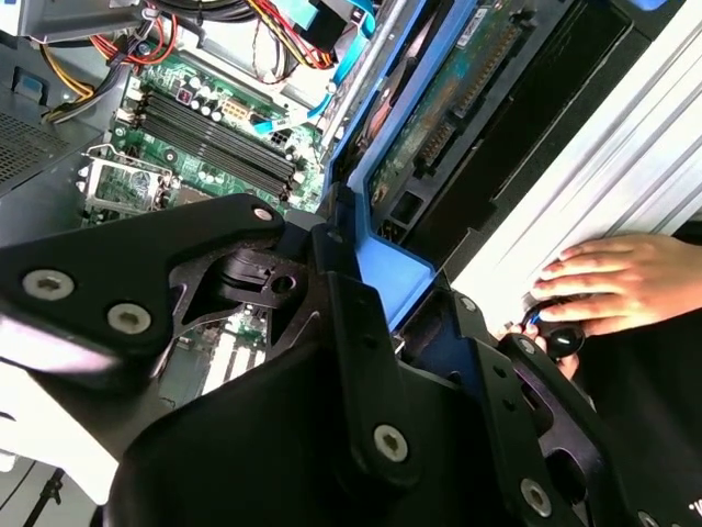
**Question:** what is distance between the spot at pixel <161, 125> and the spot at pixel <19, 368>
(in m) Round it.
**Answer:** approx. 0.34 meters

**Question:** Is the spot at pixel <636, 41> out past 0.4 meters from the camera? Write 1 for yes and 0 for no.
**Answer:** 0

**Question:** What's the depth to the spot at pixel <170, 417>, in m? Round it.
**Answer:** approx. 0.06 meters

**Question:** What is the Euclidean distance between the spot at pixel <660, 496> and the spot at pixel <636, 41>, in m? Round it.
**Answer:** approx. 0.19 meters

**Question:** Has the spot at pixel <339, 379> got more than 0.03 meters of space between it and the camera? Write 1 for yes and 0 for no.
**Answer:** 1

